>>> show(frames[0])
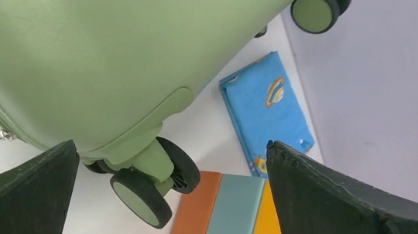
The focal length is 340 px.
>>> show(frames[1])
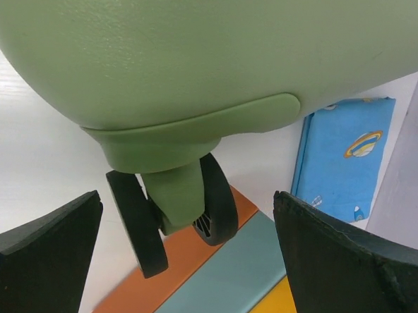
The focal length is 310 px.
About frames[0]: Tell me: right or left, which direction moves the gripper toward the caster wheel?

Left

